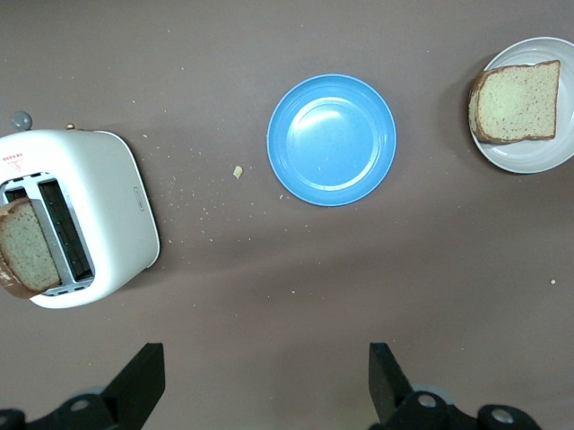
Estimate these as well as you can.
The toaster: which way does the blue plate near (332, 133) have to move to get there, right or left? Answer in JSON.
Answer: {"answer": "left"}
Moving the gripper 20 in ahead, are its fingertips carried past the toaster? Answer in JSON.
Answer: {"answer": true}
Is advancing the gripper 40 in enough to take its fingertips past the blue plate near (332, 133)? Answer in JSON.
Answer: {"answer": true}
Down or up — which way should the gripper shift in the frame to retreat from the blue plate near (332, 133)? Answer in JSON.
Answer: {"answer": "down"}
